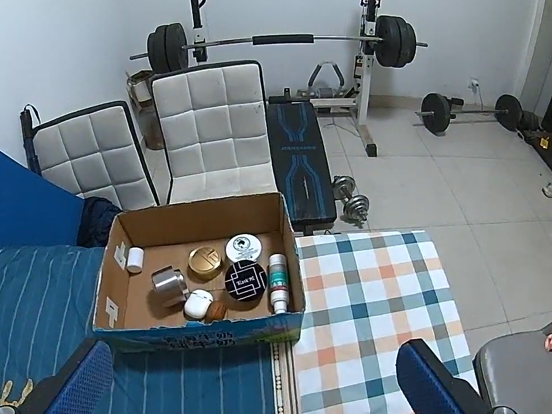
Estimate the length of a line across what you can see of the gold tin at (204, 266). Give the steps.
Physical span ≈ 6.8 cm
Edge pixels: (204, 280), (206, 246)
Apparent span = √((206 − 204)² + (280 − 246)²) = 34 px
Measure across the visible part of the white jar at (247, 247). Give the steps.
Physical span ≈ 7.0 cm
Edge pixels: (225, 249), (261, 246)
Apparent span = √((261 − 225)² + (249 − 246)²) = 36 px
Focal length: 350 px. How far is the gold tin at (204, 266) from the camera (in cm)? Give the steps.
Depth = focal length × physical span ÷ apparent span = 350 × 6.8 ÷ 34 = 70.0 cm
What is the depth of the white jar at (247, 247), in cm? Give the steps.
Depth = focal length × physical span ÷ apparent span = 350 × 7.0 ÷ 36 = 68.1 cm
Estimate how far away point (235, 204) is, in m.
0.66
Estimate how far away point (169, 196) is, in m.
1.32
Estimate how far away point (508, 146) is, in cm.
206.5
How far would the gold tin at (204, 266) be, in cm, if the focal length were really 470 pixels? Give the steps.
Depth = focal length × physical span ÷ apparent span = 470 × 6.8 ÷ 34 = 94.0 cm
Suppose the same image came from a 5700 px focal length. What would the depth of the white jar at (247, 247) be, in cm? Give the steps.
Depth = focal length × physical span ÷ apparent span = 5700 × 7.0 ÷ 36 = 1108.3 cm
